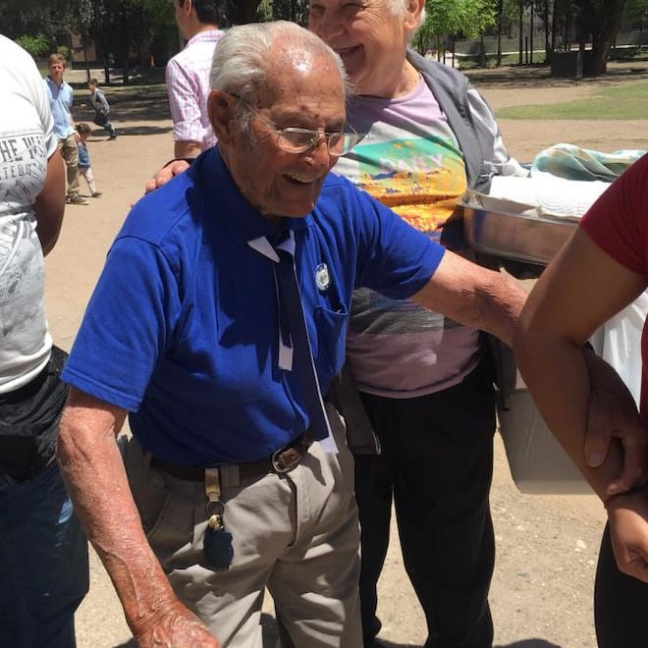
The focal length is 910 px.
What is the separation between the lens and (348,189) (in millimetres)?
2077

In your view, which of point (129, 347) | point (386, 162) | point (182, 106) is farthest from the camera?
point (182, 106)

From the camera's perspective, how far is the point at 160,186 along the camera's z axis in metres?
2.07

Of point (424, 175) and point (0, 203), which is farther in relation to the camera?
point (424, 175)

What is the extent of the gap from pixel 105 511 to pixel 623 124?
16089mm

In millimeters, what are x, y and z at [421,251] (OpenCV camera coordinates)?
(230, -170, 2144)

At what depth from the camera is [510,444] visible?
2.54 m

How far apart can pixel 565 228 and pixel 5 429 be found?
1.41m

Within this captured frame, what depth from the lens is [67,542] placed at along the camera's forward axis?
237 cm

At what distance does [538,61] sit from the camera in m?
46.0

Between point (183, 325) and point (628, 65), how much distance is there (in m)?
39.2

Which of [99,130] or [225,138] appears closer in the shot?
[225,138]

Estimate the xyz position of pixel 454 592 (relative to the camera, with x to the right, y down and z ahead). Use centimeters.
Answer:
(38, 78, 264)

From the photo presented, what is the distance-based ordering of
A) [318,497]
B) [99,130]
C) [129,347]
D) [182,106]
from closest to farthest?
[129,347] < [318,497] < [182,106] < [99,130]

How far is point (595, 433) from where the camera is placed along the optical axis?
1680 mm

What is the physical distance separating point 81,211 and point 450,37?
85.2ft

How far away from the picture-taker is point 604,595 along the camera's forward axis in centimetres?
182

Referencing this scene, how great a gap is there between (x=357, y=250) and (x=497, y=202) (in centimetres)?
43

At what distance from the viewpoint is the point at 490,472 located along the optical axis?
8.64 feet

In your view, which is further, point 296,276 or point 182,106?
point 182,106

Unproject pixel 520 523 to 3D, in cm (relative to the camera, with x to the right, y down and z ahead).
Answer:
(81, 82, 376)

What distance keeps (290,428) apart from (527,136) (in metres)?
14.3

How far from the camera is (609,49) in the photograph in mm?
33378
